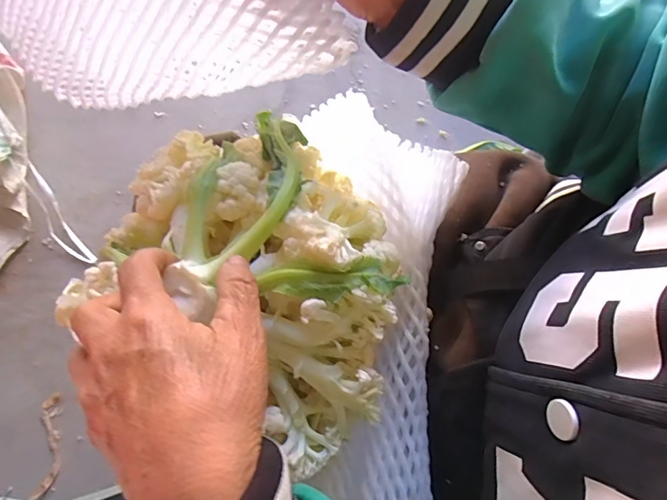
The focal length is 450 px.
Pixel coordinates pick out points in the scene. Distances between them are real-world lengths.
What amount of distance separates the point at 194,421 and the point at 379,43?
23.2 cm

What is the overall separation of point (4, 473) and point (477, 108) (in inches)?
35.99

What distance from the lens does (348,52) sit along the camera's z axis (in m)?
0.297

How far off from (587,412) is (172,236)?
0.243 meters

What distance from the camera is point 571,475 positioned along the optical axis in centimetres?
18.7

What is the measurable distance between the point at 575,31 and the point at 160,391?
285 millimetres

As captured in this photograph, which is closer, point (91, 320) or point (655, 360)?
point (655, 360)

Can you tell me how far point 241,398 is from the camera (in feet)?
0.599

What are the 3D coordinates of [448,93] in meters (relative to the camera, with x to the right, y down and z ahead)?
(0.074, -0.101, 0.291)

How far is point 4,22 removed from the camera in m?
0.364

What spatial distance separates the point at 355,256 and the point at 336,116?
0.155 m

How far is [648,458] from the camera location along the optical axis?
0.512 ft

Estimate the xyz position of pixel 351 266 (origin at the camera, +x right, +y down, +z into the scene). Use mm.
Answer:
(10, 9, 242)

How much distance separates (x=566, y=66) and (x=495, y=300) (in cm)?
15.2

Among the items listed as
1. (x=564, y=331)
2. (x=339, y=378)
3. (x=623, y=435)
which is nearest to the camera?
(x=623, y=435)

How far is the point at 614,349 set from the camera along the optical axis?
0.189 m

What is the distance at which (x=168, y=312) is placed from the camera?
0.205m

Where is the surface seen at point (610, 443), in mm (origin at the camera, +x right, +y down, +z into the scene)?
(105, 73, 172)

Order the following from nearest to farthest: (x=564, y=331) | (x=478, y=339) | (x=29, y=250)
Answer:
(x=564, y=331)
(x=478, y=339)
(x=29, y=250)

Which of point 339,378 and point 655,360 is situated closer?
point 655,360

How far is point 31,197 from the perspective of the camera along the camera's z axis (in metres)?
0.816

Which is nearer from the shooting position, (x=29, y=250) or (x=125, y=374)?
(x=125, y=374)

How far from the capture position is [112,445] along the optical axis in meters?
0.182
